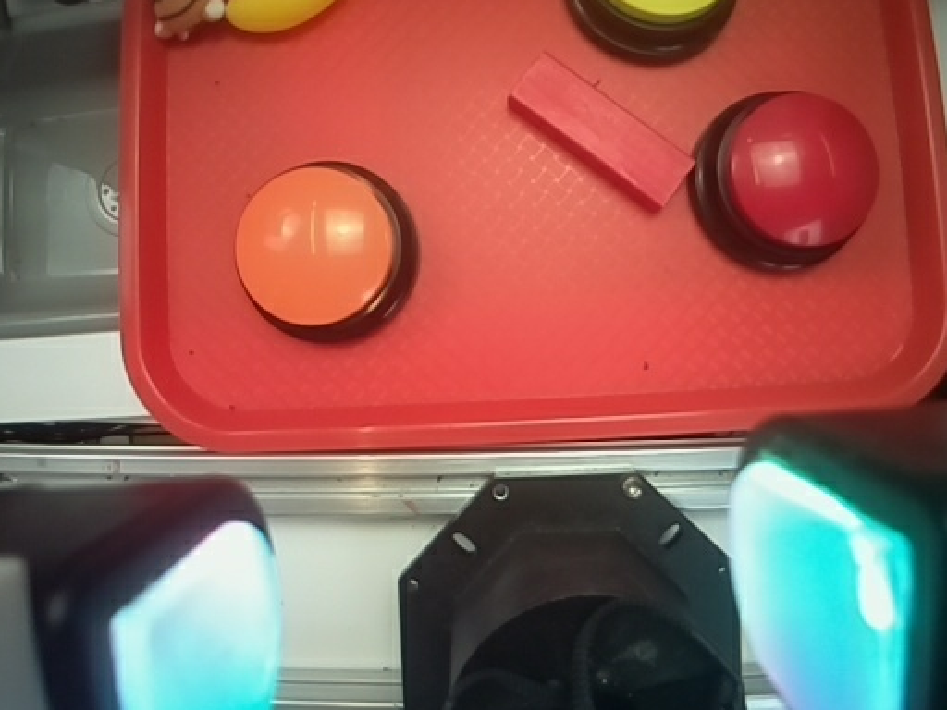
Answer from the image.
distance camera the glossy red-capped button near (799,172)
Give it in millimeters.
about 270 mm
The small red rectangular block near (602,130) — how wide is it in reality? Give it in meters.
about 0.031 m
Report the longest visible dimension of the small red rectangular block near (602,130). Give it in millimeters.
about 92 mm
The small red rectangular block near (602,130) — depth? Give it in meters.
about 0.290 m
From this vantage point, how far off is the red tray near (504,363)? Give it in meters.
about 0.298 m
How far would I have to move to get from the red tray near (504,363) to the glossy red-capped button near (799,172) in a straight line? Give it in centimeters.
about 16.2 cm
